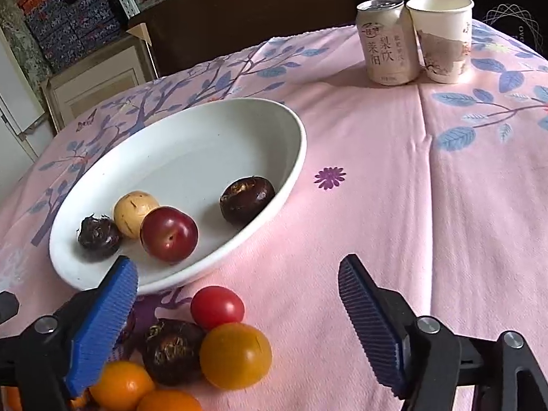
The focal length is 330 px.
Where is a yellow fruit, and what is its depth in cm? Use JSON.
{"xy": [131, 209], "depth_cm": 25.5}
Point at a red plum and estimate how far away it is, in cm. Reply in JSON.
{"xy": [168, 234], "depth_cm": 21.3}
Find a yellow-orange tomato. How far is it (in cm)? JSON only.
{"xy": [235, 354], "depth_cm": 14.0}
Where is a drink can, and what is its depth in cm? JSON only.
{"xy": [387, 41], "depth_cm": 29.2}
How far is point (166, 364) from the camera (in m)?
0.158
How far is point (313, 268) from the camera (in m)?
0.197
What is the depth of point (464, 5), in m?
0.238
